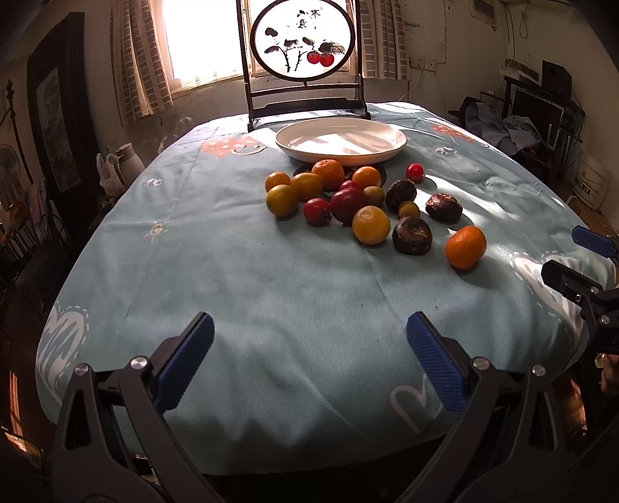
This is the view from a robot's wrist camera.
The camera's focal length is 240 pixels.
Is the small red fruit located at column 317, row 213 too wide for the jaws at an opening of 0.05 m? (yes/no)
No
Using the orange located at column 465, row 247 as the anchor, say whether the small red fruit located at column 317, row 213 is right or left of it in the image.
Left
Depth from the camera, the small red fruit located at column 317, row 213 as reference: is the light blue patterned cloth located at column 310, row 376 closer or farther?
Closer
